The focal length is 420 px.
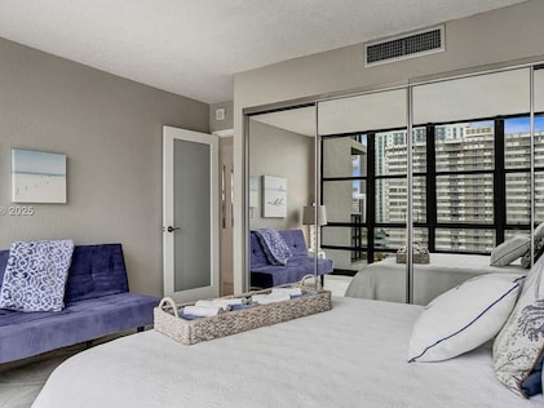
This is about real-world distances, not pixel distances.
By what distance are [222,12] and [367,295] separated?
2.39m

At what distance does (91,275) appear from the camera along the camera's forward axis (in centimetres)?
369

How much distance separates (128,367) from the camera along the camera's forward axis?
4.21ft

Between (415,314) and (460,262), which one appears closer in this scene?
(415,314)

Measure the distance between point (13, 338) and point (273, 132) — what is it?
8.77ft

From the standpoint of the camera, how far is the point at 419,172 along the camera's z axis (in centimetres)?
324

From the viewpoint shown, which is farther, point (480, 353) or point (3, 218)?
point (3, 218)

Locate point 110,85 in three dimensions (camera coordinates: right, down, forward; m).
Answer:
(-1.61, -1.18, 4.27)

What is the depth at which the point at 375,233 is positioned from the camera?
3.45 meters

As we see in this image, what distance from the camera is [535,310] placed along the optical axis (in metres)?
1.15

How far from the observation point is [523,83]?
2.84 m

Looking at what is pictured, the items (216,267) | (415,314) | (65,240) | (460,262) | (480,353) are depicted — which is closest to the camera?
(480,353)

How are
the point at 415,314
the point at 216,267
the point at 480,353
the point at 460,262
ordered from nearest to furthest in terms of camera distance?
the point at 480,353 < the point at 415,314 < the point at 460,262 < the point at 216,267

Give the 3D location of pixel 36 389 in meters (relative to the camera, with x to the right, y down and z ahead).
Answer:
(-1.50, 1.19, 2.70)

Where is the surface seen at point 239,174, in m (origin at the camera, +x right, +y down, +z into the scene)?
(-0.32, -0.29, 4.21)

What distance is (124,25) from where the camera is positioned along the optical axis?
3.17 m

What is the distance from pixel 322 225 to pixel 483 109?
1580 millimetres

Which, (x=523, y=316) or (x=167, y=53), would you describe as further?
(x=167, y=53)

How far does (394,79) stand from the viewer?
333cm

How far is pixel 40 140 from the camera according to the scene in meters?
3.68

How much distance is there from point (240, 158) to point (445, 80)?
2004 mm

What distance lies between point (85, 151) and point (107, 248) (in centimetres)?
95

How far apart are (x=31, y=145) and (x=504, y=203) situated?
3763 millimetres
